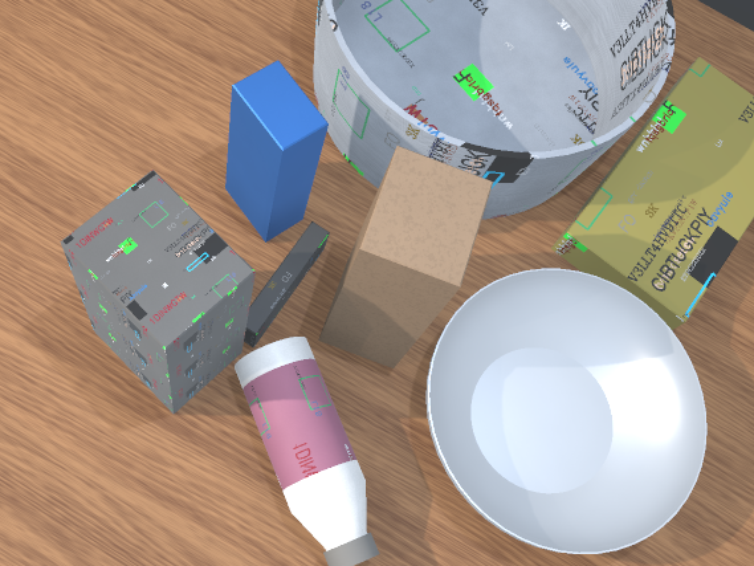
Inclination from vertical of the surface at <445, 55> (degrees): 90
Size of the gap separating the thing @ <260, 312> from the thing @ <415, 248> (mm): 17
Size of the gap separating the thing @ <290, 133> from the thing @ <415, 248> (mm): 41
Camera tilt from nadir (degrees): 24
